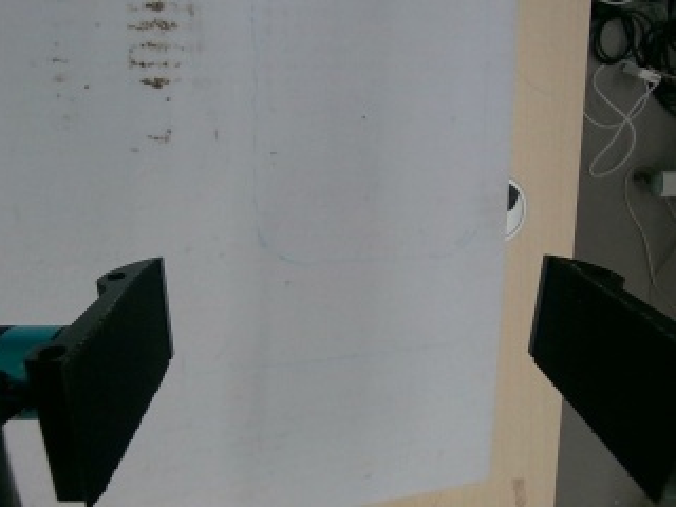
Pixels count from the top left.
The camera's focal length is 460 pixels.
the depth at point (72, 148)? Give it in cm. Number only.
26.3
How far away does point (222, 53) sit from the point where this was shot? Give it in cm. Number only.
28.7
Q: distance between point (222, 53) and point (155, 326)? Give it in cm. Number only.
24.2
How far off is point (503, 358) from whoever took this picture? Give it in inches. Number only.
16.6
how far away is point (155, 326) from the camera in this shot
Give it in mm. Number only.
96
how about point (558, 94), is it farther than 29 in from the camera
No.
